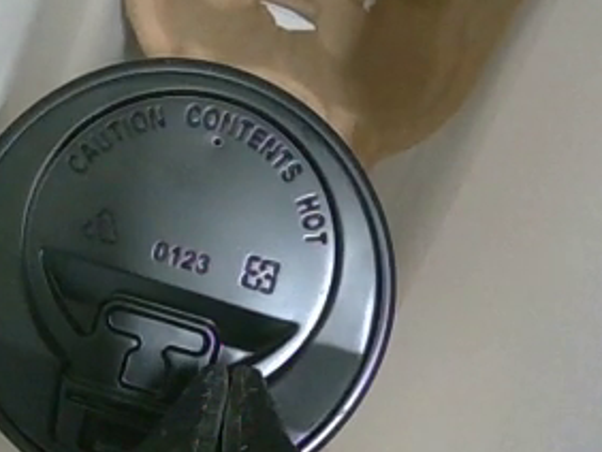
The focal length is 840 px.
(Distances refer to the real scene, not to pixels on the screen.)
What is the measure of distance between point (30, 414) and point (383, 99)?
0.13m

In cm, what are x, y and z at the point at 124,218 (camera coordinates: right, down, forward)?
(-3.1, -0.1, 14.8)

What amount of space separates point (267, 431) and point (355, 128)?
0.13 metres

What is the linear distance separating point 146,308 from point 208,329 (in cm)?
1.1

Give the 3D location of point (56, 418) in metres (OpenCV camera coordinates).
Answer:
(-0.043, 0.034, 0.144)

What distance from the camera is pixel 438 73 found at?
8.67 inches

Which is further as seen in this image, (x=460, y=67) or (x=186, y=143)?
(x=460, y=67)

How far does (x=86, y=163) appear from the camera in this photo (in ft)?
0.49

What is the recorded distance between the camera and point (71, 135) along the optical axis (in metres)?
0.15

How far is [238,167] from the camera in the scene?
0.489 ft

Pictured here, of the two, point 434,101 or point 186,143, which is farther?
point 434,101

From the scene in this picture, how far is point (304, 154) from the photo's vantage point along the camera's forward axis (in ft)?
0.49

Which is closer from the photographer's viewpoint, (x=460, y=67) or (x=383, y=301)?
(x=383, y=301)

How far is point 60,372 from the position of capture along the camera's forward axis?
145 mm

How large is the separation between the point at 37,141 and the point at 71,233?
0.02 m

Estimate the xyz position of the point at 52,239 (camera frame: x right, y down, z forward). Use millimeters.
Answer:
(-44, 3, 147)

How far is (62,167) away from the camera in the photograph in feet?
0.49

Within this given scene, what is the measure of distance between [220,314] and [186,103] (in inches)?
1.49

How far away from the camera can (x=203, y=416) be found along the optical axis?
11.4 centimetres

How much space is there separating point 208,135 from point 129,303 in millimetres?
33

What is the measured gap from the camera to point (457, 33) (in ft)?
0.72
